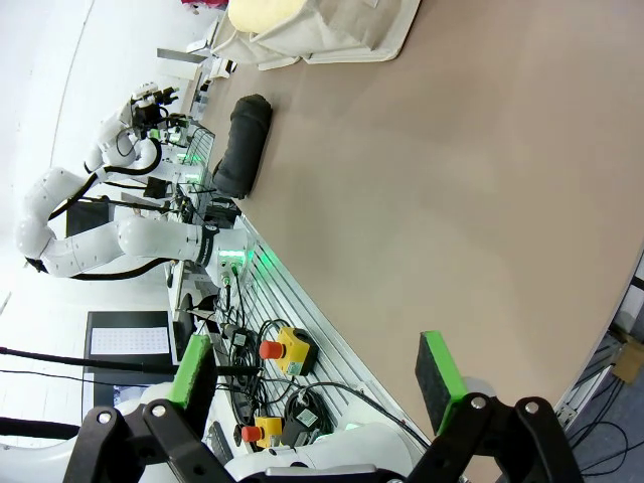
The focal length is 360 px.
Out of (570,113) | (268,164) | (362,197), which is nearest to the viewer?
(570,113)

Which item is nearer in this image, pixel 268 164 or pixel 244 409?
pixel 268 164

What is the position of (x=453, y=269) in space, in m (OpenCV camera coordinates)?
(0.107, 0.017, 0.286)

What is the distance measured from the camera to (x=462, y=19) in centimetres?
29.5

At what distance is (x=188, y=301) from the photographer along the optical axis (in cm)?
231.6

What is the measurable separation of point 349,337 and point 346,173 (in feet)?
0.64

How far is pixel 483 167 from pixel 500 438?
8.94 inches

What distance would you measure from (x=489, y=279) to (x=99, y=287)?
4748 mm

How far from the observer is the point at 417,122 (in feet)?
1.12

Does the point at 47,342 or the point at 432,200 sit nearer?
the point at 432,200

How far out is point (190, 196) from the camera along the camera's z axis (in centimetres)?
213.5

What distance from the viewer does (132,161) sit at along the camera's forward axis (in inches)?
39.87

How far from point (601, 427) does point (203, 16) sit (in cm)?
567.5

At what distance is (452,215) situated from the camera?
0.29m

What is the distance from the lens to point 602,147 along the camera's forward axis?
182mm

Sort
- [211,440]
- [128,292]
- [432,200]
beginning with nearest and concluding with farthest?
1. [432,200]
2. [211,440]
3. [128,292]

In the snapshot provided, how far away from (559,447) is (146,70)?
5481 millimetres

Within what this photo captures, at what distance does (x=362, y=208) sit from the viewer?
404mm

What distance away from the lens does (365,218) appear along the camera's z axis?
1.301 ft

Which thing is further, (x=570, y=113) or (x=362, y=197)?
(x=362, y=197)

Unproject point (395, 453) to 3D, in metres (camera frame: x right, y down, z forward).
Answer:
(0.099, 0.278, 0.436)

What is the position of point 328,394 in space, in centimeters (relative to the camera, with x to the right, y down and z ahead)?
(1.1, 27.3, 64.7)

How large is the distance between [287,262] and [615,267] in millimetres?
439
